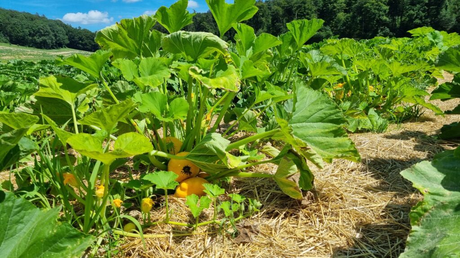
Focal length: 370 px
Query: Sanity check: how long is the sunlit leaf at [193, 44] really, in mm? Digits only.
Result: 291
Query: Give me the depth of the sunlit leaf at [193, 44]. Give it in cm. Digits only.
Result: 160.5
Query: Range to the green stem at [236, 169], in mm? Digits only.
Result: 1764
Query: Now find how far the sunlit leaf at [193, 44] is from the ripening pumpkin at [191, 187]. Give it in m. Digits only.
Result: 0.653
